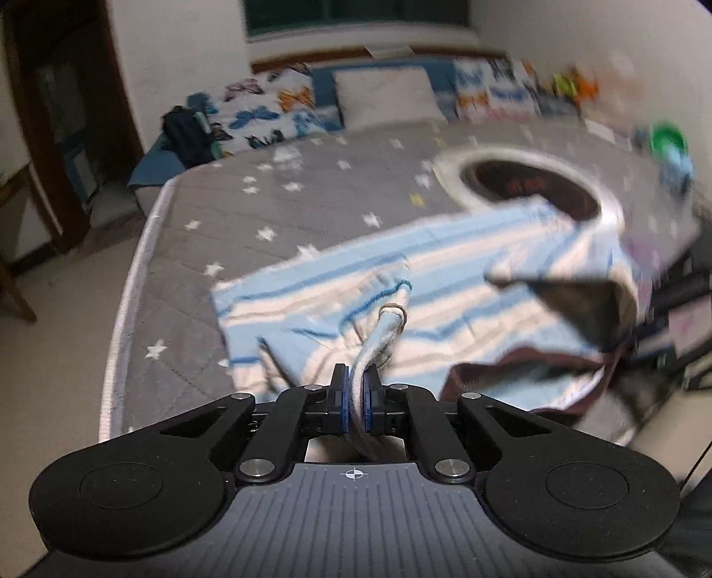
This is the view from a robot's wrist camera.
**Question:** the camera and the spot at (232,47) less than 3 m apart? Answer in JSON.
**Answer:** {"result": true}

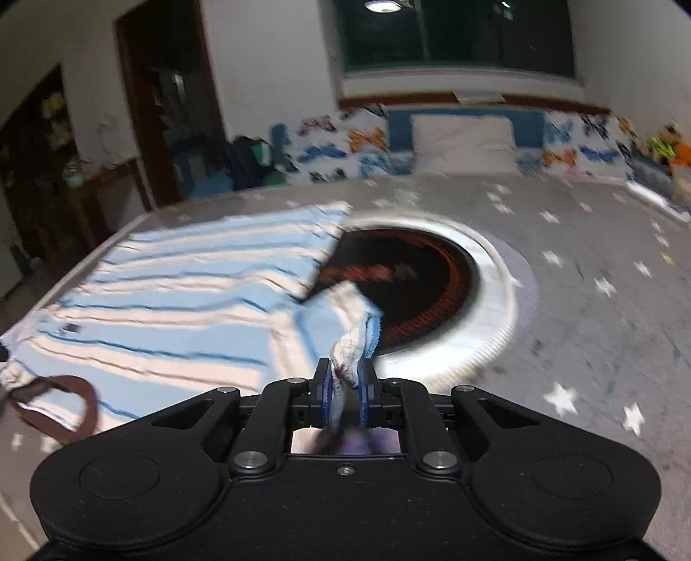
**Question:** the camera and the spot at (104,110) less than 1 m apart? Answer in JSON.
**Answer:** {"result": false}

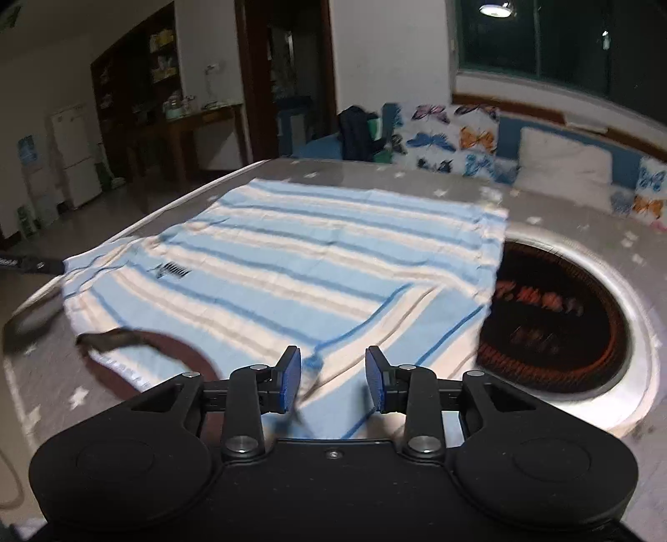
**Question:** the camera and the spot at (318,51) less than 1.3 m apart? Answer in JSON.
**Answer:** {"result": false}

